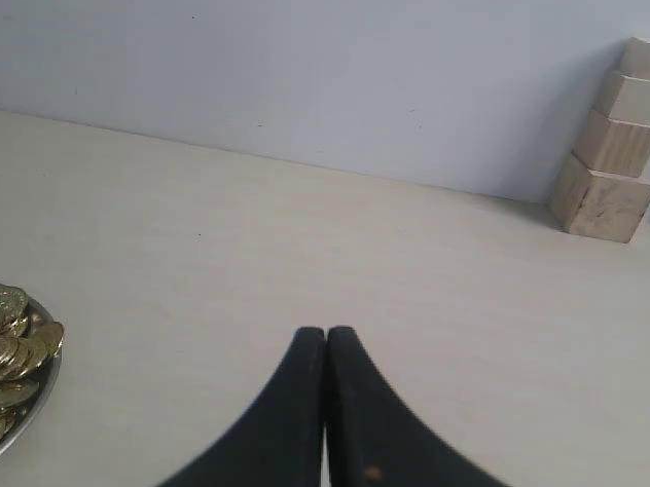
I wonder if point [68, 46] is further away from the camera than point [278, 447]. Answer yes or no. Yes
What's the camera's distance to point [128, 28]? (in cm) 62.5 cm
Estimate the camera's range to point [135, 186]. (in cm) 57.2 cm
